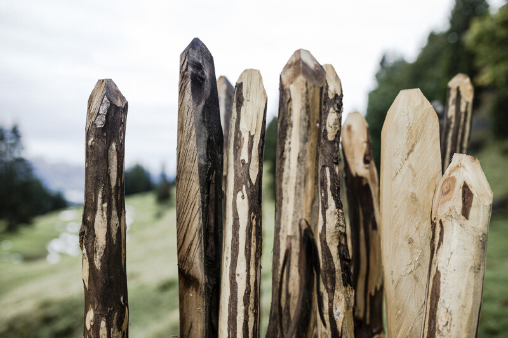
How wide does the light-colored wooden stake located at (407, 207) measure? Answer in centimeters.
8.1cm
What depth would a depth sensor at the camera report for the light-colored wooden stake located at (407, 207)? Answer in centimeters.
55.7cm
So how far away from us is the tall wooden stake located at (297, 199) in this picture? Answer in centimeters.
44.8cm
